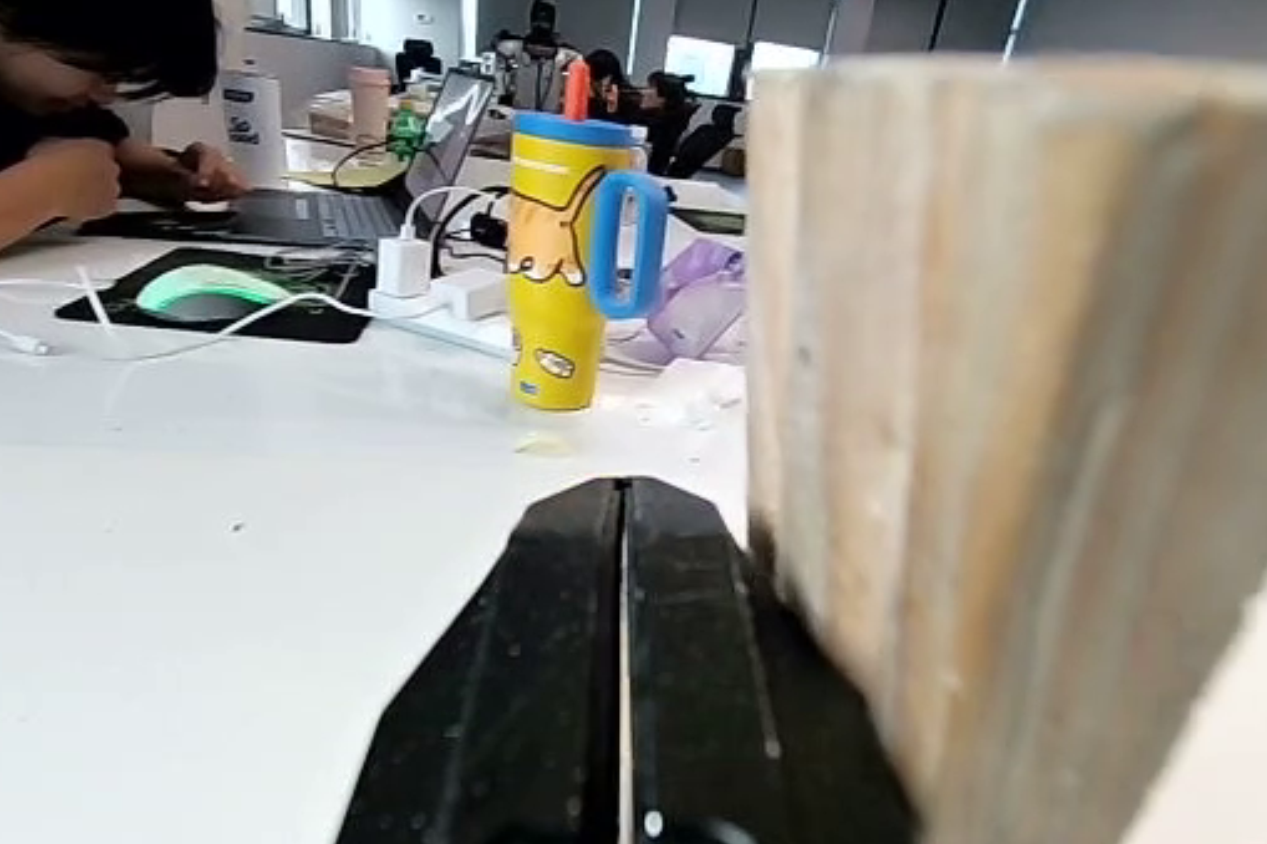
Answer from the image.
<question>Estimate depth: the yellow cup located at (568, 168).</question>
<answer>About 50.6 cm</answer>
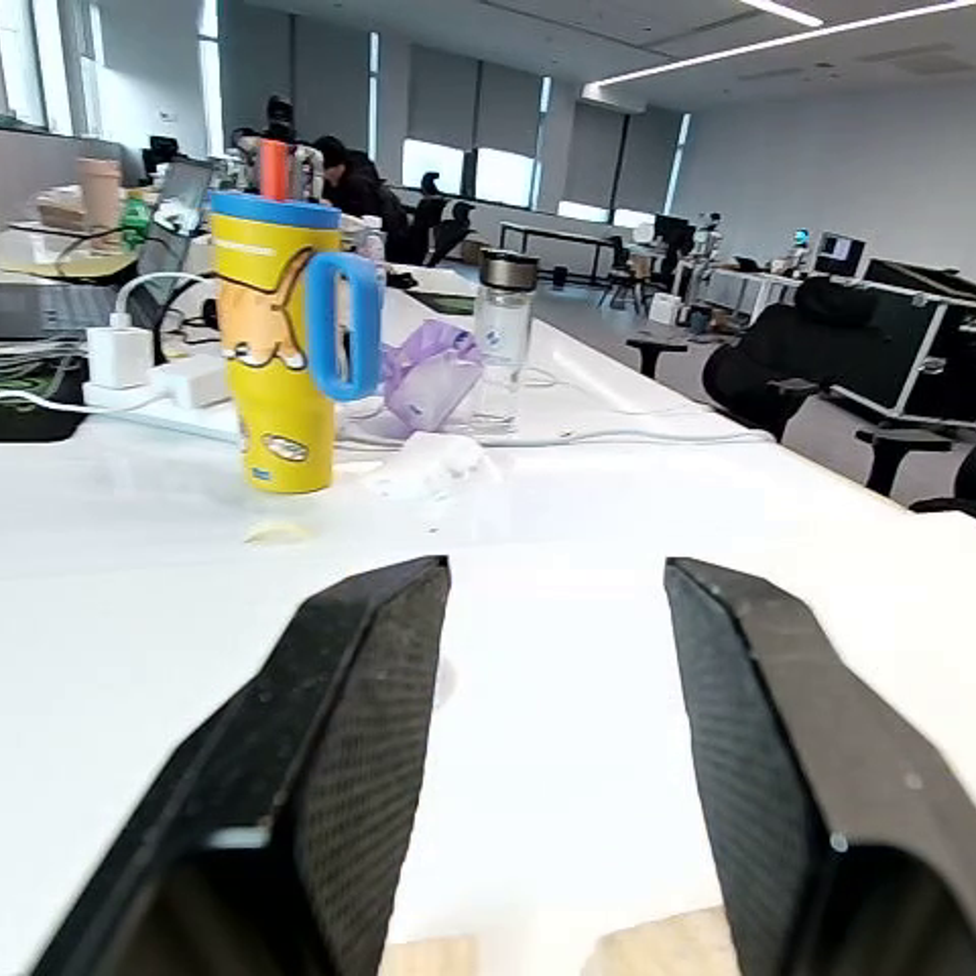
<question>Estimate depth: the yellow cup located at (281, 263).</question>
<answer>About 37.4 cm</answer>
